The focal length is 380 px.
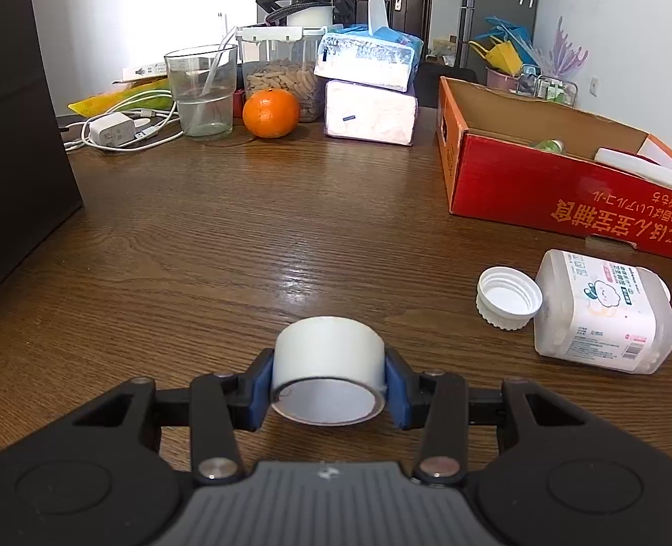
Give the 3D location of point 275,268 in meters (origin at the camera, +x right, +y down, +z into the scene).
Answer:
(-0.038, -0.003, 0.239)

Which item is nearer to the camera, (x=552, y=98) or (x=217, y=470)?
(x=217, y=470)

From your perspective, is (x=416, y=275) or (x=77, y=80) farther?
(x=77, y=80)

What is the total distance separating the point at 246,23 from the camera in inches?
85.10

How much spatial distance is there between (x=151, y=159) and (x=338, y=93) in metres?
0.217

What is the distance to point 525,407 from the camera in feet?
0.262

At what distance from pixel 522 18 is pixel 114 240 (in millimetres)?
3093

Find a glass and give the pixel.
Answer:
(201, 90)

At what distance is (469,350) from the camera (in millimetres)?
194

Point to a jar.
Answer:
(282, 72)

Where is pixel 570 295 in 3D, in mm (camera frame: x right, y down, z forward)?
(121, 12, 170)

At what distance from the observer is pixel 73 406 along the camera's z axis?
152 mm

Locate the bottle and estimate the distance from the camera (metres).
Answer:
(602, 314), 0.159 metres

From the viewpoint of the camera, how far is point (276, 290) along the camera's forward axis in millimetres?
225

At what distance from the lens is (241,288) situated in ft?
0.739

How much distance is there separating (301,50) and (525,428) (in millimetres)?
437

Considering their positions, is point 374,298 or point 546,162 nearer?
point 374,298

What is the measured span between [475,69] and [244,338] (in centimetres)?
301.5

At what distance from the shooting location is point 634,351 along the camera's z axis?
15.6 centimetres

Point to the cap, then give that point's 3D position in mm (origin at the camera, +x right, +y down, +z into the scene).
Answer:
(509, 297), at (101, 15, 205)

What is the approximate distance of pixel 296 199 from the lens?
1.006 feet
